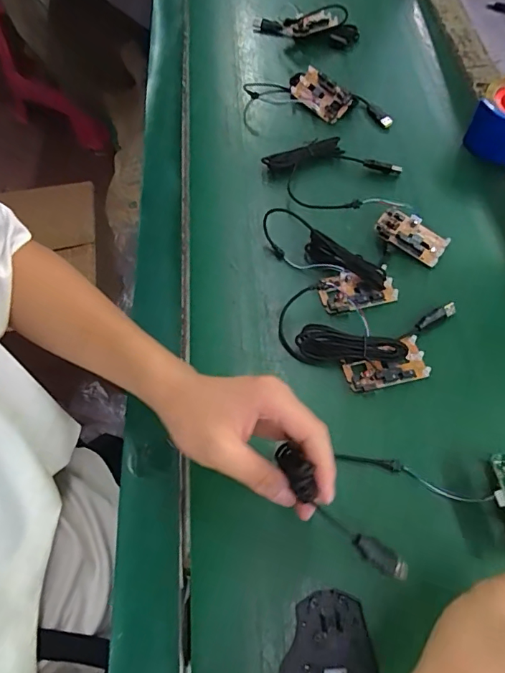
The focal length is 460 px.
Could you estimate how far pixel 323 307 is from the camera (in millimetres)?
484

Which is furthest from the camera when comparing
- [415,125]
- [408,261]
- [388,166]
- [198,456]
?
[415,125]

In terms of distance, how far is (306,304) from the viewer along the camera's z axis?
48.9 centimetres

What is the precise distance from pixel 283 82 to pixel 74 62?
1.25 metres

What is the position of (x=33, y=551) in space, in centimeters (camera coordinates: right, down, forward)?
(-18.1, 17.8, 38.2)

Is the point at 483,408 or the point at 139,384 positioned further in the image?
the point at 483,408

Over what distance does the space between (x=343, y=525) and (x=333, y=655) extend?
9.2cm

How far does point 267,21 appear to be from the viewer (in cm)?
74.9

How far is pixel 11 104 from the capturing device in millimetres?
1833

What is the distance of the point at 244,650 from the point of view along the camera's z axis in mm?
345

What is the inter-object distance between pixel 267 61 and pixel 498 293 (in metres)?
0.50

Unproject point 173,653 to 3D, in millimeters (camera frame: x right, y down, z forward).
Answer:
(-57, 232, 337)

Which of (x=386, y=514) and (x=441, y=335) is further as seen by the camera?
(x=441, y=335)

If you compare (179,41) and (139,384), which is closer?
(139,384)

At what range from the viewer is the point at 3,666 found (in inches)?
13.13

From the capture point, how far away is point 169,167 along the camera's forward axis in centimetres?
58.7

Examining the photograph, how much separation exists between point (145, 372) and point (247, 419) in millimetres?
91

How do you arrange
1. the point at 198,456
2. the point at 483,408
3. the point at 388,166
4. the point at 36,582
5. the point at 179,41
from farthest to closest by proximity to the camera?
the point at 179,41, the point at 388,166, the point at 483,408, the point at 36,582, the point at 198,456

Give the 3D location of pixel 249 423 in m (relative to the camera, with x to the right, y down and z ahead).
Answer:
(-0.001, 0.058, 0.305)

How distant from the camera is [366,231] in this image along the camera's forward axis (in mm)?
525

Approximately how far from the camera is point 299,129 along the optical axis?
616 mm

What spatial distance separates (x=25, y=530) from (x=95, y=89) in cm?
161.4

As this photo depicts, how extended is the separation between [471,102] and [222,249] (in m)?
0.45
